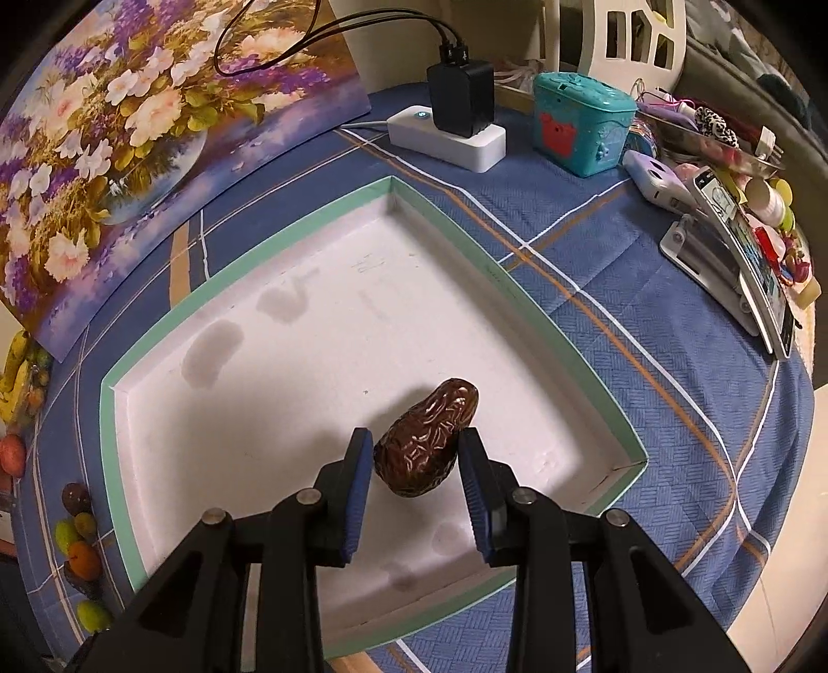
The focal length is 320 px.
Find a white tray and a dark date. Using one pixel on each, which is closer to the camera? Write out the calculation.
White tray: at (343, 319), depth ~ 18.7 cm
Dark date: at (415, 454), depth ~ 11.6 cm
Depths: 11.6 < 18.7
Answer: dark date
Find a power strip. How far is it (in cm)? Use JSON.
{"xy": [412, 129], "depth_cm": 24.3}
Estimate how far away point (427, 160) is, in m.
0.255
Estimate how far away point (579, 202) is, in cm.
20.5
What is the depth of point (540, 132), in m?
0.222
